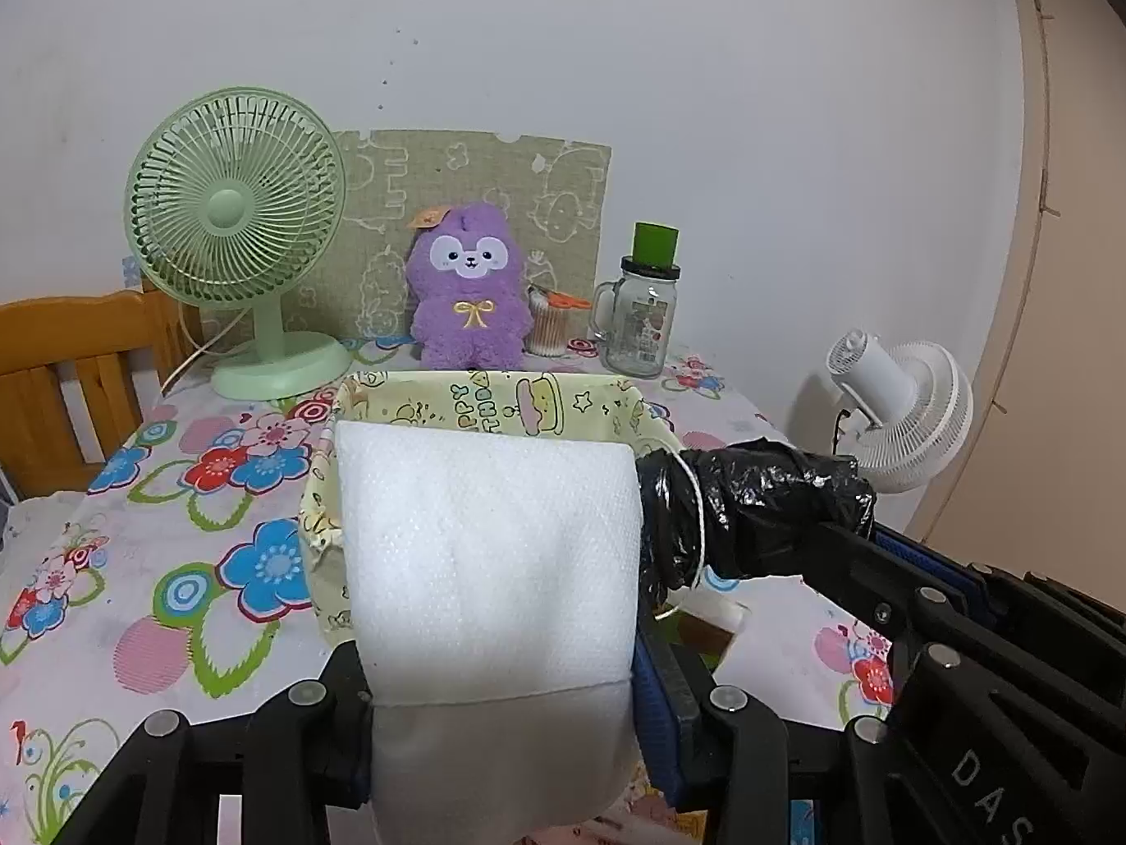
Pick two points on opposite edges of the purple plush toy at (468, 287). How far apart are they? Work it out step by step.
Physical size ≈ 13.5 cm
Edge pixels: (410, 293), (524, 283)
Size in the image = √((524 - 410)² + (293 - 283)²) = 114 px
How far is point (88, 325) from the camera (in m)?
0.520
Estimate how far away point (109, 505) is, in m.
0.327
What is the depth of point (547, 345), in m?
0.636
